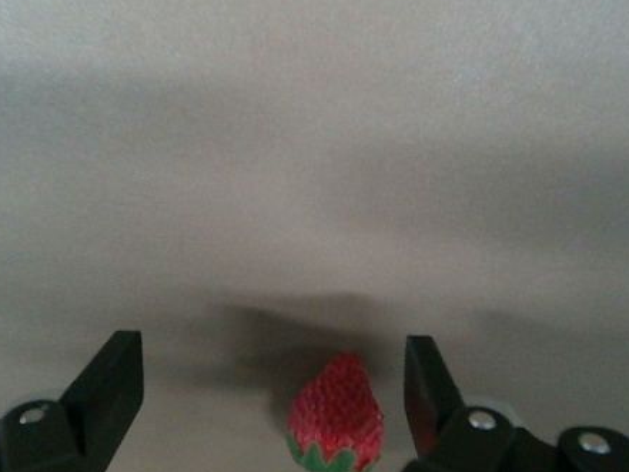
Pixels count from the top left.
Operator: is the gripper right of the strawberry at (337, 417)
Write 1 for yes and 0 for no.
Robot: 0
